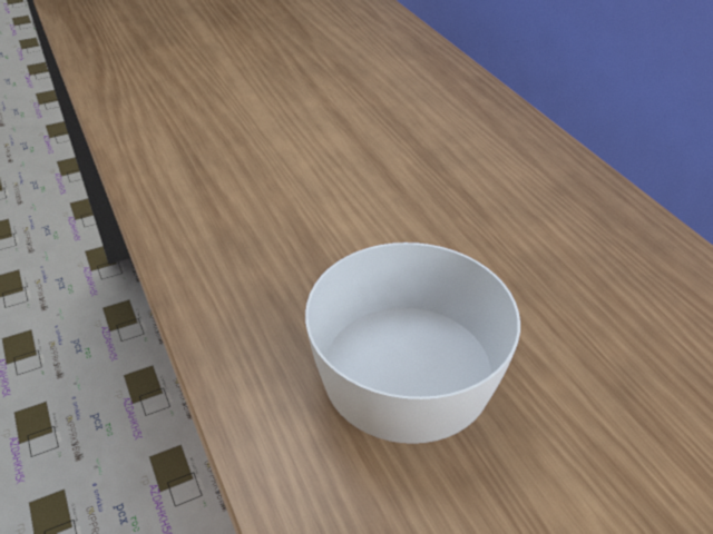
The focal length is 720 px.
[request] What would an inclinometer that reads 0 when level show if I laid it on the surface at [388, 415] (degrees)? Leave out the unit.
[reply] 81
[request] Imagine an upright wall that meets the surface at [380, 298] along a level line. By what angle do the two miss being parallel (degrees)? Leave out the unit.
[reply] 11
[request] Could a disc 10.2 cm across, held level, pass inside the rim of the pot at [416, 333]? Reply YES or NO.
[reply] YES.
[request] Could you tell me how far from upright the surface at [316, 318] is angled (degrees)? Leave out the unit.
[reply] 9
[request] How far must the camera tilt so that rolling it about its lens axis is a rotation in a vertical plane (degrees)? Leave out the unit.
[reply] 43
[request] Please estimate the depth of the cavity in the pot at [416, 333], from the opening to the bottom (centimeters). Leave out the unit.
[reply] 6.5
